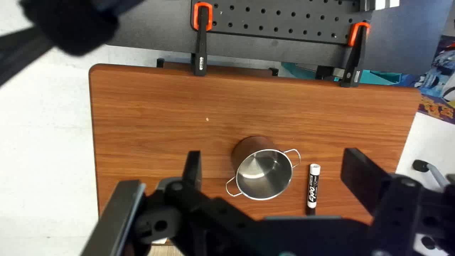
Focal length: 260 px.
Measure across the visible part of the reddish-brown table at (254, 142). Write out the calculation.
Actual span ≈ 59.8 cm
Edge pixels: (93, 138), (402, 147)
Span in pixels = √((402 - 93)² + (147 - 138)²) = 309 px
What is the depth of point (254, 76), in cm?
46.0
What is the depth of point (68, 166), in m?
1.273
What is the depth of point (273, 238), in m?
0.075
